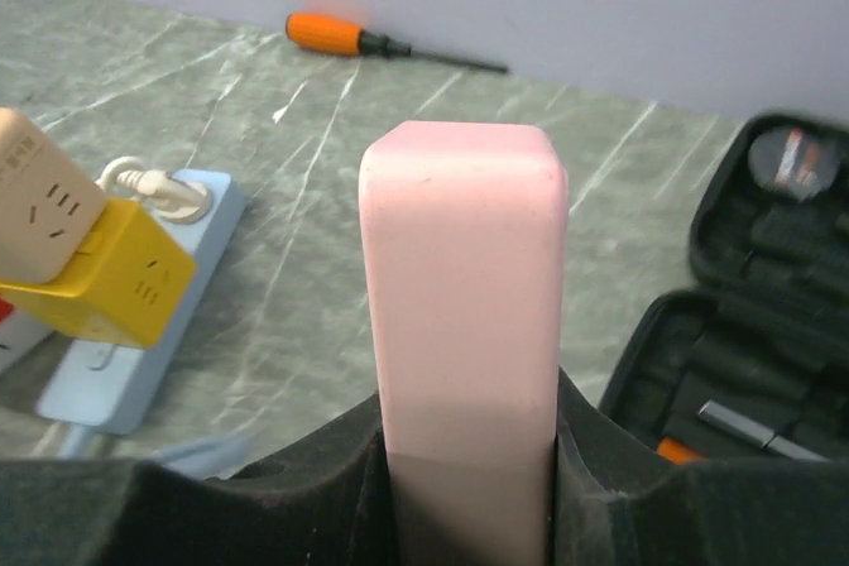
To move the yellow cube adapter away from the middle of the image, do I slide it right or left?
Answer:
left
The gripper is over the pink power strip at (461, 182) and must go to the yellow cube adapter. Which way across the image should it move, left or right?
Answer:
left
